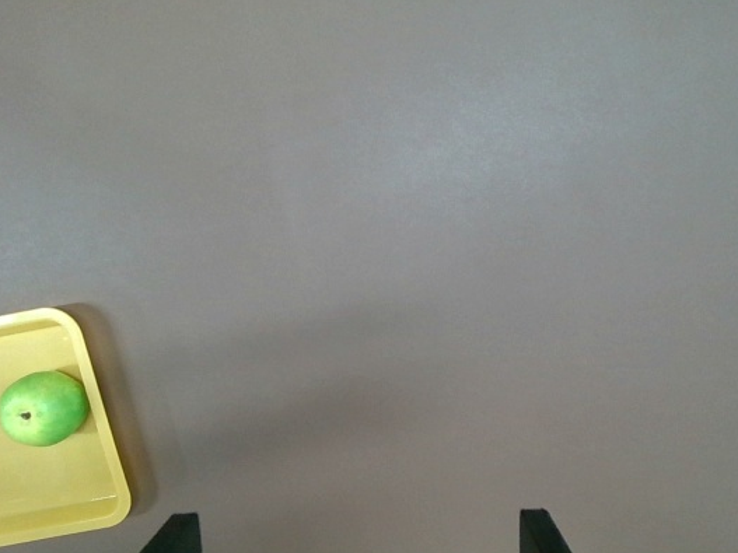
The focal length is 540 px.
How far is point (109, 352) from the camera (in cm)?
61.1
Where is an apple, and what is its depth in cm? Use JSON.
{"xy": [44, 406], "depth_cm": 56.5}
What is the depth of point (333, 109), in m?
0.555
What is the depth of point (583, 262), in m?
0.583
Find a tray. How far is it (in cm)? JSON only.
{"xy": [11, 493], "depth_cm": 63.6}
